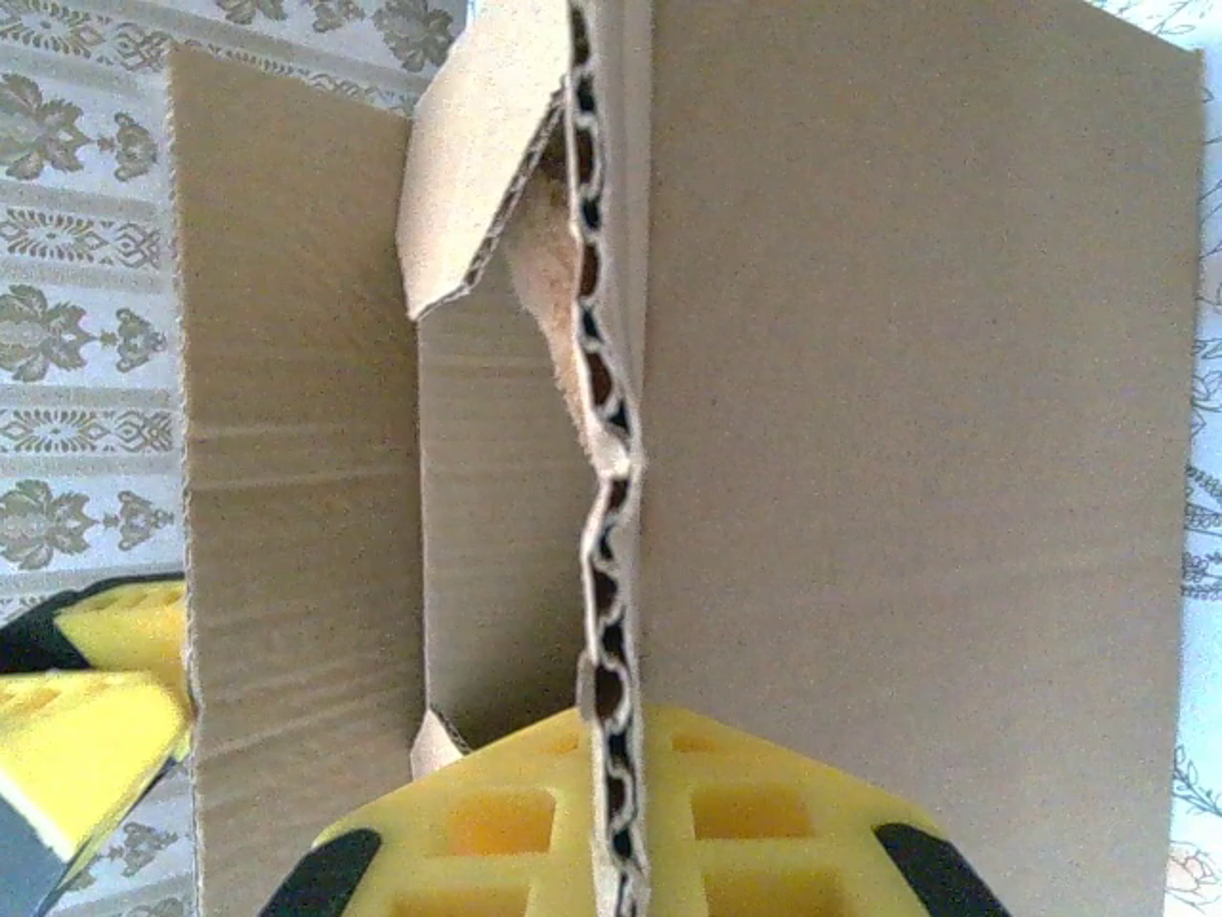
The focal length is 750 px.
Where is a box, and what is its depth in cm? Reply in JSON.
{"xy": [898, 237], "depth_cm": 13.6}
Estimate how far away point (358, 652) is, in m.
0.206
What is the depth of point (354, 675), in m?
0.205
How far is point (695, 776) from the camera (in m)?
0.072
